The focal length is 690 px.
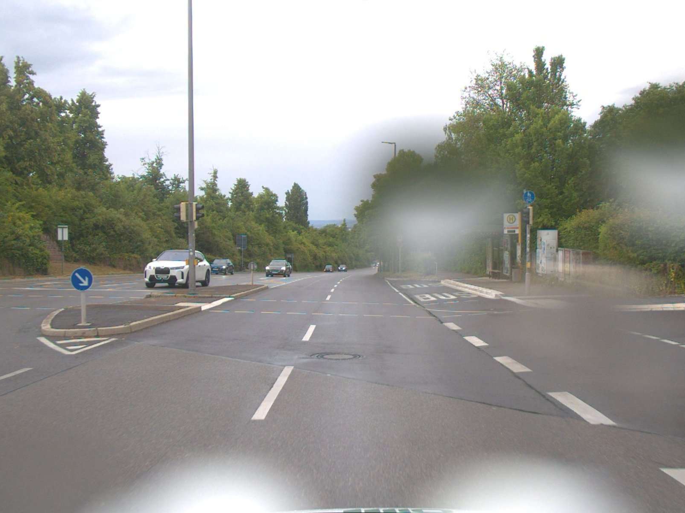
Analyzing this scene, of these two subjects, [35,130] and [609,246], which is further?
[35,130]

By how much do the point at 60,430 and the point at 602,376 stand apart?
6409 millimetres

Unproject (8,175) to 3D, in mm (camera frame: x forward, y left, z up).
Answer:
(39976, 19051, 4438)

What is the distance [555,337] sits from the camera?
12865 mm

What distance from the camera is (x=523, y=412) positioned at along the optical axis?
6.92m

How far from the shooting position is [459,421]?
257 inches

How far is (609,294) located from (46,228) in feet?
122

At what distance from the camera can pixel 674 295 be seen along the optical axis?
19368 millimetres

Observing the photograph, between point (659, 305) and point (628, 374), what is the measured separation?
30.7 feet

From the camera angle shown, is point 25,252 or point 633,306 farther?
point 25,252

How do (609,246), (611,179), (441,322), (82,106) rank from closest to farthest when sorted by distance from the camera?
(441,322) → (609,246) → (611,179) → (82,106)

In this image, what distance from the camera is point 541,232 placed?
1226 inches

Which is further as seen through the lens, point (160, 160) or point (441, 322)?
point (160, 160)

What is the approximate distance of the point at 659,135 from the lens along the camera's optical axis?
99.4ft

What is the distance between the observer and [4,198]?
39.4 m

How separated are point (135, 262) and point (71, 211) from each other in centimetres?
564

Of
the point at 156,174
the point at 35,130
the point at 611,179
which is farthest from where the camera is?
the point at 156,174

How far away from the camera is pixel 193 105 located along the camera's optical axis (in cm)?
2399

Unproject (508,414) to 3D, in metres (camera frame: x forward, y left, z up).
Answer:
(6.84, -1.65, -1.50)

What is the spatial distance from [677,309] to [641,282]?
4.40m

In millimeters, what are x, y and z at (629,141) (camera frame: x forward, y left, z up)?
(30247, -12717, 4855)

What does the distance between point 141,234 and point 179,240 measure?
8.29 meters

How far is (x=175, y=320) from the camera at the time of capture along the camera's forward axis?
634 inches
